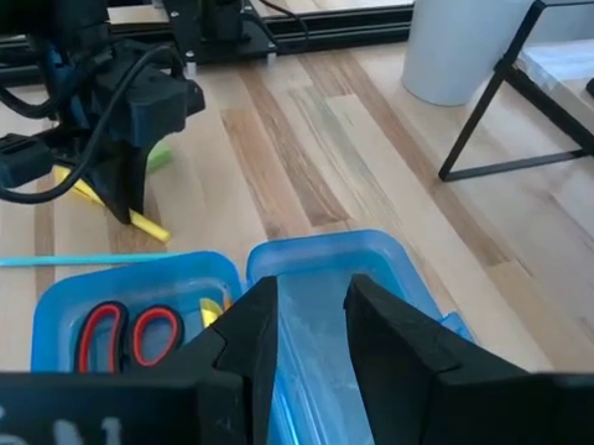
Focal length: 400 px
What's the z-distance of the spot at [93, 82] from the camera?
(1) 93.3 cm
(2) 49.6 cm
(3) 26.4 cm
3
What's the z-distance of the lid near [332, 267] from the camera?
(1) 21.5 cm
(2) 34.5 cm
2
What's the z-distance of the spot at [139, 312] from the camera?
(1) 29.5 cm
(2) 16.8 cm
1
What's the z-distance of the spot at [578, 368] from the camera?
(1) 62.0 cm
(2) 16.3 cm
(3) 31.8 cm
3
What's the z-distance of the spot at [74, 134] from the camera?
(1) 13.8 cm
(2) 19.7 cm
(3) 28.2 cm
3
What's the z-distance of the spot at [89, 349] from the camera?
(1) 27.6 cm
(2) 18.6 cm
1
